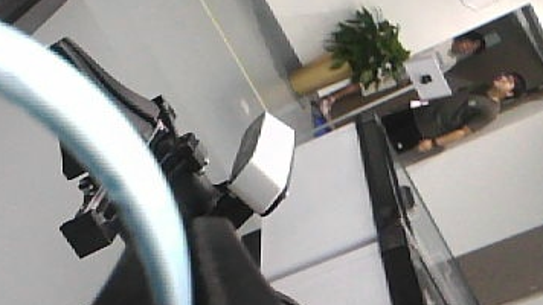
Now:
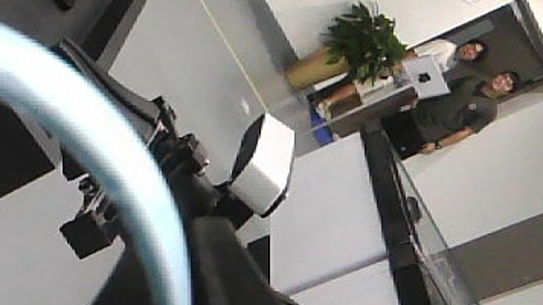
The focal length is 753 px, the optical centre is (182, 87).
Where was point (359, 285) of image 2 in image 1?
[348, 269]
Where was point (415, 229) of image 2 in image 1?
[407, 215]
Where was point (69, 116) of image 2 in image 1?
moved
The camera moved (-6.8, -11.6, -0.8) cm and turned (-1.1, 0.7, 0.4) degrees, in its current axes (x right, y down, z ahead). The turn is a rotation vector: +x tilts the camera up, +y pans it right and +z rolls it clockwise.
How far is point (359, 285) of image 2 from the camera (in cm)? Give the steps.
Match in image 1: (348, 269)
Lens distortion: small
With the camera's turn undone = (348, 269) rotated by (1.1, -0.7, -0.4) degrees = (339, 252)
Parallax in y = 252 - 285 = -33 px
Pixels from centre = 252 - 87 = 165 px
Depth = (focal length × move down - pixels from centre × move ahead) / parallax = (753 × (-11.6) - 165 × (-0.8)) / (-33) = (-8734.8 - (-132)) / (-33) = -8602.8 / (-33) = 260.7 cm
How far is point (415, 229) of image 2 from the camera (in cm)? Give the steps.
Match in image 1: (407, 215)
Lens distortion: small
With the camera's turn undone = (407, 215) rotated by (1.1, -0.7, -0.4) degrees = (397, 198)
Parallax in y = 198 - 229 = -31 px
Pixels from centre = 198 - 87 = 111 px
Depth = (focal length × move down - pixels from centre × move ahead) / parallax = (753 × (-11.6) - 111 × (-0.8)) / (-31) = (-8734.8 - (-88.8)) / (-31) = -8646 / (-31) = 278.9 cm
